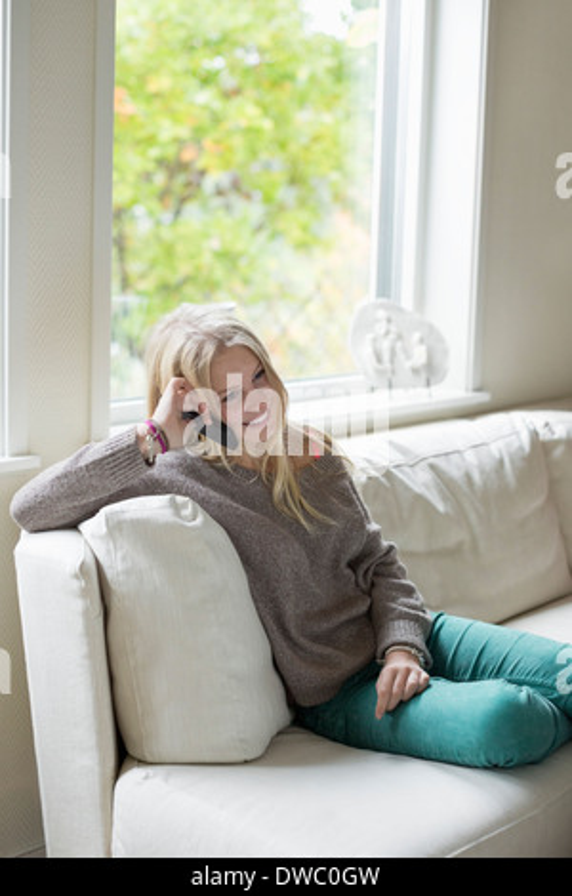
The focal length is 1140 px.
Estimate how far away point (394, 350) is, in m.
2.832
